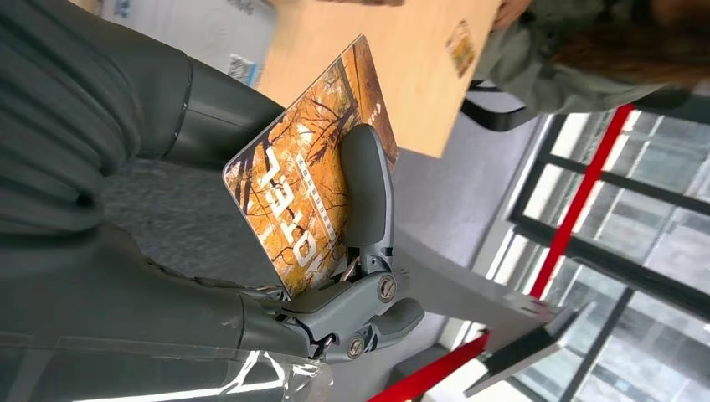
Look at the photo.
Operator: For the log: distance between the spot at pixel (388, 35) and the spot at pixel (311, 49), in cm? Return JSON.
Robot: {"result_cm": 13.6}
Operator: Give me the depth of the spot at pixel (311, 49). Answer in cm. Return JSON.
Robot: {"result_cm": 43.2}
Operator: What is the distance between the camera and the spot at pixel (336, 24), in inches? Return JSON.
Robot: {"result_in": 17.4}
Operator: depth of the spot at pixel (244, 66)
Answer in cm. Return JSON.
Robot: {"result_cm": 34.9}
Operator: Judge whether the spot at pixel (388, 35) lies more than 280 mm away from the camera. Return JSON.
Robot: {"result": true}
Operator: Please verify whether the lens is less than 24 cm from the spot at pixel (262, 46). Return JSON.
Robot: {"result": false}
